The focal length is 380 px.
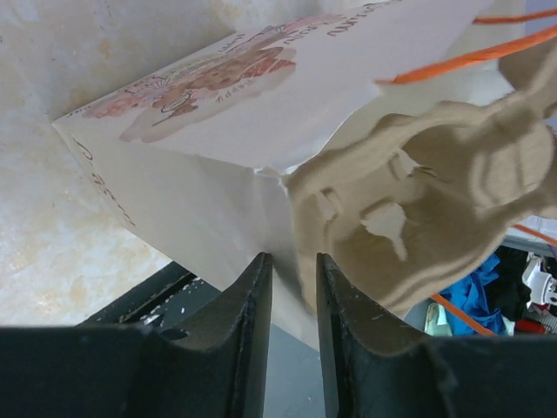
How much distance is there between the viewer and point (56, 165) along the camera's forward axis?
31.4cm

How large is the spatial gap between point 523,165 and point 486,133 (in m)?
0.02

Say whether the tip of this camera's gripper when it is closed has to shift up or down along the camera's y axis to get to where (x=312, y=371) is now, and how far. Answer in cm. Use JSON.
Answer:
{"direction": "down", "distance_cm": 23.7}

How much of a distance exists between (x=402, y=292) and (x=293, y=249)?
78mm

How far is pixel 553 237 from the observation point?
0.41 metres

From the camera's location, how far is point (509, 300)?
0.84 metres

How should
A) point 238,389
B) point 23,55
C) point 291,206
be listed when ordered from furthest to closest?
point 23,55 > point 291,206 > point 238,389

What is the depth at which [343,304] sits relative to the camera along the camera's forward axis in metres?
0.09

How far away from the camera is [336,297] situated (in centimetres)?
10.1

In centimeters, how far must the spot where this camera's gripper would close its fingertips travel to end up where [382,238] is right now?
7.2

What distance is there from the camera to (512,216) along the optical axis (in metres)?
0.17

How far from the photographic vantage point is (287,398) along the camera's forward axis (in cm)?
56.4

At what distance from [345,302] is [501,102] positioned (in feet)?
0.36

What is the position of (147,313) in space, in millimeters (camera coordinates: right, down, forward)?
(-135, 108, 394)

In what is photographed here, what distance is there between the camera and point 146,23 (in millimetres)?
339

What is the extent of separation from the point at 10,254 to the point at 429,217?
1.031 feet

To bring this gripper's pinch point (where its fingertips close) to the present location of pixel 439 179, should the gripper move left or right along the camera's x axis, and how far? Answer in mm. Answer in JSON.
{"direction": "right", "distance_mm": 71}

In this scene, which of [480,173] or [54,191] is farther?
[54,191]

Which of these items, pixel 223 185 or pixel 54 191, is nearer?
pixel 223 185

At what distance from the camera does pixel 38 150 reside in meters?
0.30

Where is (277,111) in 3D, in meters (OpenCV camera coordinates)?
(0.000, -0.038, 0.148)

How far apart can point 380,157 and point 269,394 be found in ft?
1.59

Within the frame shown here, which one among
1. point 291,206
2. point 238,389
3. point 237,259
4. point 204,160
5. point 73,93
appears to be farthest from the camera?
point 73,93

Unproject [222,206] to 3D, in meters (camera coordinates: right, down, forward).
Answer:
(-0.023, -0.001, 0.157)

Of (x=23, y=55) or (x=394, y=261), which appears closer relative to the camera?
(x=394, y=261)

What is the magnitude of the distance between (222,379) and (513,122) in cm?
14.6

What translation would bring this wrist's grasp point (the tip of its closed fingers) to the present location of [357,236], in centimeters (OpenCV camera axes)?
(3.7, -0.4, 5.4)
